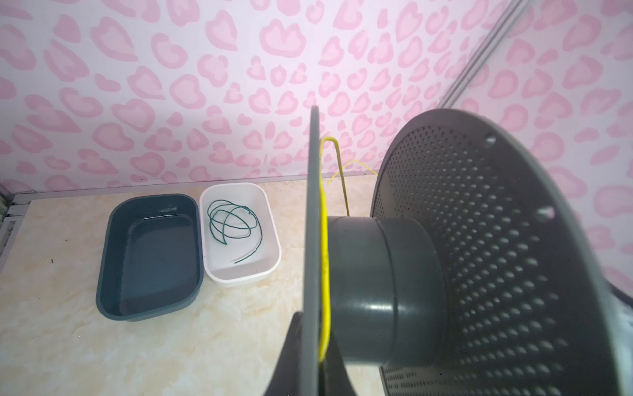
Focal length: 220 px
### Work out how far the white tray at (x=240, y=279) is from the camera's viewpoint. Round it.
18 in

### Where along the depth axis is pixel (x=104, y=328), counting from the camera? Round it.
16 in

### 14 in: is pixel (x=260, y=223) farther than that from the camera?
yes

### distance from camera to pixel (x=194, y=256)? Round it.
20 in

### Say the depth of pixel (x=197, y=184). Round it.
26 in

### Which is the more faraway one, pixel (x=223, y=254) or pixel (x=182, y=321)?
pixel (x=223, y=254)

